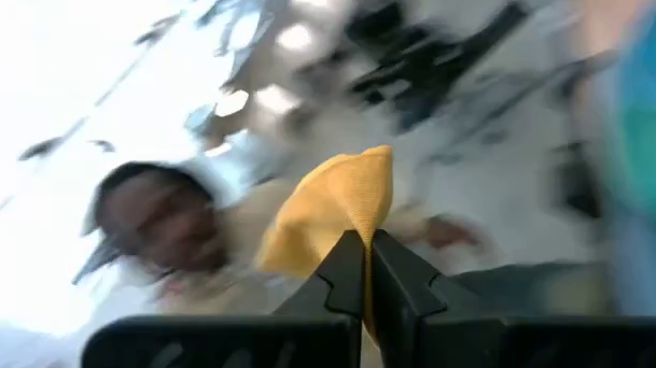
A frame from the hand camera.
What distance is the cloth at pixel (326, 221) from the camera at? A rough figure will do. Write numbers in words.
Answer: Eleven centimetres
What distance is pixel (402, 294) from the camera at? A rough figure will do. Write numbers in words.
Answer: Seven centimetres
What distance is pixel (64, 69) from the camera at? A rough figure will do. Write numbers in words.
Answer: Two hundred twenty-one centimetres
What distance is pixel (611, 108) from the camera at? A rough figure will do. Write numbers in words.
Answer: Thirty-five centimetres
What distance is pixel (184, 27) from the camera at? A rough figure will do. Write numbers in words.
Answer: Two hundred thirty-nine centimetres
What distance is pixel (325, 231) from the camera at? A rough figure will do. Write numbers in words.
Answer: Eleven centimetres
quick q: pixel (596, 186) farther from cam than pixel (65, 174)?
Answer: No
